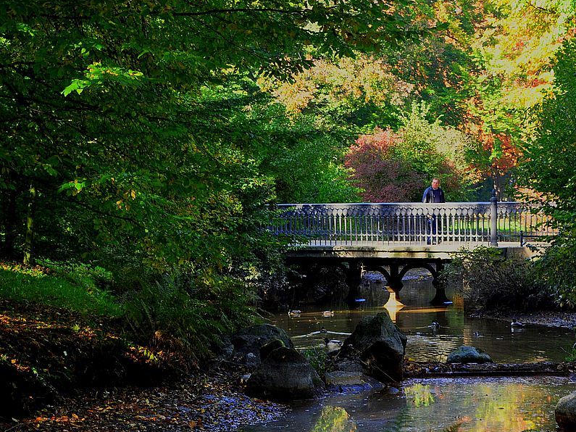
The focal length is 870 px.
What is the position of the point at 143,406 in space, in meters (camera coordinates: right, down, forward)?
(-1.48, 1.95, 9.00)

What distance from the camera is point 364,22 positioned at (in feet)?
24.5

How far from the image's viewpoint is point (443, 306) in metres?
22.5

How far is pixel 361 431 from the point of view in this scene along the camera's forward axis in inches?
349

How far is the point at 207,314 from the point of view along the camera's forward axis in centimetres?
1254

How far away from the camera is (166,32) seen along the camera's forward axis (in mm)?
7528

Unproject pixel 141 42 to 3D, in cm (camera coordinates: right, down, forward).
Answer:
(-108, -128, 648)

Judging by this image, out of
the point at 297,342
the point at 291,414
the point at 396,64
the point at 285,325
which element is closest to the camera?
the point at 291,414

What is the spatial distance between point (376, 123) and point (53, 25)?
2977 centimetres

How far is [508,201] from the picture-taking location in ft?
72.5

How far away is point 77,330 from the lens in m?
9.16

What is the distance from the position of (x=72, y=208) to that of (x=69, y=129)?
309 centimetres

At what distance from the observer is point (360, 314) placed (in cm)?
2139

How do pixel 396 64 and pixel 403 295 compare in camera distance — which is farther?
pixel 396 64

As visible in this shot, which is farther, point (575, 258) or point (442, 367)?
point (575, 258)

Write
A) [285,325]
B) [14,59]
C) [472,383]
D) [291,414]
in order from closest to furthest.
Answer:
[14,59], [291,414], [472,383], [285,325]

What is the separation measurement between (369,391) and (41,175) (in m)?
4.92

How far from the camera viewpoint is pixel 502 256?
20.8 meters

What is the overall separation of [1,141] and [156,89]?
1.66m

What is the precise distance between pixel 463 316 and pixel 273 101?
1016 cm

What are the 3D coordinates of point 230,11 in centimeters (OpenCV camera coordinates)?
(-47, -166, 710)

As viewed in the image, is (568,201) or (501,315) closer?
(568,201)

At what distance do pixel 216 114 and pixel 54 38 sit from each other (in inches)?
142
